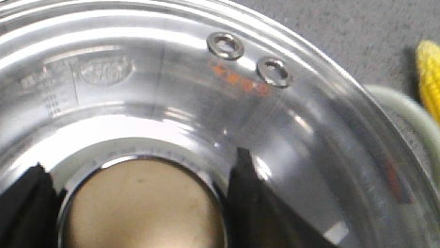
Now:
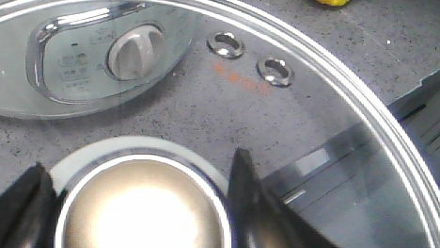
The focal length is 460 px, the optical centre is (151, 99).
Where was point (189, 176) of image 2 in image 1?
moved
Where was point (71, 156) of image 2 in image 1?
moved
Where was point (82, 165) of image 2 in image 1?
moved
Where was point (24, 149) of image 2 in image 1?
out of view
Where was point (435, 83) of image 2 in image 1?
out of view
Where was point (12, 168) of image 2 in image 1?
out of view
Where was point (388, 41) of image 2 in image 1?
out of view
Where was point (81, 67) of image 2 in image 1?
out of view
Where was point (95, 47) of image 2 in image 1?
out of view
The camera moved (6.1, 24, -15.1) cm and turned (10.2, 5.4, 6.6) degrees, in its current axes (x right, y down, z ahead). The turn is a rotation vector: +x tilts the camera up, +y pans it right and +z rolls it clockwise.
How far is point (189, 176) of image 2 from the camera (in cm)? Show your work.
Same point in image 1: it moved, so can't triangulate
Estimated depth ≈ 11.1 cm
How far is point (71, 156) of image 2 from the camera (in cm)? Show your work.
Same point in image 1: it moved, so can't triangulate
Estimated depth ≈ 11.8 cm
